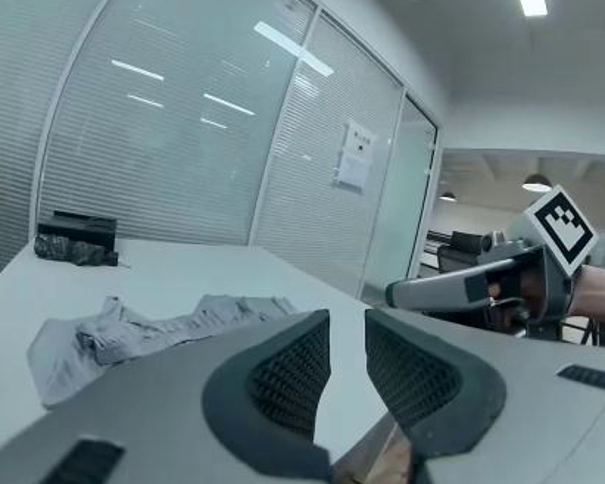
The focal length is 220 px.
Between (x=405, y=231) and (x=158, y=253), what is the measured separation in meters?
2.19

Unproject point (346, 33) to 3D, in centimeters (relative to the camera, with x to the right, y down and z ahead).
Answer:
(26.1, -148.6, 114.2)

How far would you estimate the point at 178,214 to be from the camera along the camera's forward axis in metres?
1.01

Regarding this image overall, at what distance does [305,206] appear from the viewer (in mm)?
1405

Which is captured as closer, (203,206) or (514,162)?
(203,206)

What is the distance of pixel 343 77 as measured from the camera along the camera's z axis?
49.56 inches

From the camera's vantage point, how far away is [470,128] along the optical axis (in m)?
1.94

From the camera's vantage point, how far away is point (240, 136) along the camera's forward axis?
105.2 cm

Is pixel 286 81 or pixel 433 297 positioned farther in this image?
pixel 286 81

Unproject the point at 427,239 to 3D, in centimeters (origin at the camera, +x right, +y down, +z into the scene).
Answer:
(163.7, 0.3, 264.9)

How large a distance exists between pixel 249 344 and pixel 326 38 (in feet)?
5.59

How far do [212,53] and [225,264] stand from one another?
98.6 cm

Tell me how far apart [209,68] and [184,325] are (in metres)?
1.09

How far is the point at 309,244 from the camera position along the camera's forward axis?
4.958 ft

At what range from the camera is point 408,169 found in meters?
1.98

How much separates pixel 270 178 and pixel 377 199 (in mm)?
1008

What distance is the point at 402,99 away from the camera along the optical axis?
5.340 feet

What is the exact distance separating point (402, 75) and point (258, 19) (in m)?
1.42

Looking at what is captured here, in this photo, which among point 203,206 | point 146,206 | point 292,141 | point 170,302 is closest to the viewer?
point 170,302

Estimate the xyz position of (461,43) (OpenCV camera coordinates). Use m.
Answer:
(2.002, -2.554, 1.698)

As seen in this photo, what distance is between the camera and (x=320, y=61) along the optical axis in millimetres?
1131

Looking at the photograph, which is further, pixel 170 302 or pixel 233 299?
pixel 233 299

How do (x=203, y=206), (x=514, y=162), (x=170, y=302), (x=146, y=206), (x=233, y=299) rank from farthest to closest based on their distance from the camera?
(x=514, y=162)
(x=203, y=206)
(x=146, y=206)
(x=233, y=299)
(x=170, y=302)
